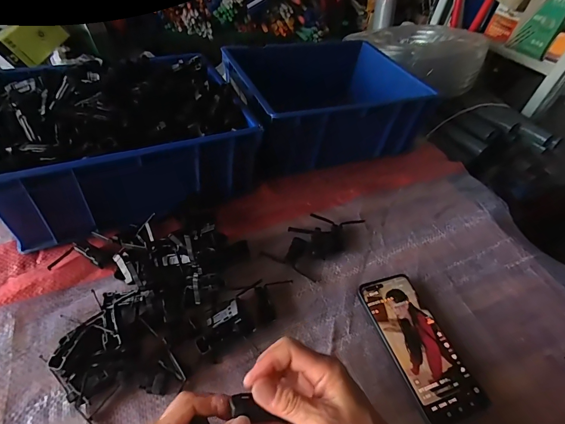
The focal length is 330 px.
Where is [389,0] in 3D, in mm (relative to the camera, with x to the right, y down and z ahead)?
(506, -1002, 1581)

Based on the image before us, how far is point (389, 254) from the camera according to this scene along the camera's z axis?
488mm

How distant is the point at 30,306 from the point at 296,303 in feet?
1.012

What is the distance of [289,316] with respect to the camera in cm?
39.9

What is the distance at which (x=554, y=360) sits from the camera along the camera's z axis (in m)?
0.411

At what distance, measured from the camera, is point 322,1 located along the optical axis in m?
1.674

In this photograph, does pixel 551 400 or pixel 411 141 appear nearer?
pixel 551 400

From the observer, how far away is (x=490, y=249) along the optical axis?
52.3 cm

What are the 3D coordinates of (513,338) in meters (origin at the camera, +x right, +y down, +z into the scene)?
(0.291, 0.160, 0.425)

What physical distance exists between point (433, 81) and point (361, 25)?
1172 mm

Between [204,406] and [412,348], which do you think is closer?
[204,406]

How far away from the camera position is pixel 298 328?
39.3cm

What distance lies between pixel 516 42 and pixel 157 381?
1136mm

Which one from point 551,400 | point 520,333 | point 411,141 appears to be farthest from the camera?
point 411,141

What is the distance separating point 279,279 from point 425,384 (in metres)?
0.198

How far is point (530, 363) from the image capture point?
0.408 metres

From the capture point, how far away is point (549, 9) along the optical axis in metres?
0.811

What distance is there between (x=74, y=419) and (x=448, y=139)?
0.846 m

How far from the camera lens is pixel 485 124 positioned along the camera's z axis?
781 millimetres

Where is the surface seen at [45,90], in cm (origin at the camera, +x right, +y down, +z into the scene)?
(-30.9, -15.8, 41.5)

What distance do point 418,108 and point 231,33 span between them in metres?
1.287

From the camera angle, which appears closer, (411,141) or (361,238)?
(361,238)

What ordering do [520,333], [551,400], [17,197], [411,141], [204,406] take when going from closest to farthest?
[204,406] → [17,197] → [551,400] → [520,333] → [411,141]
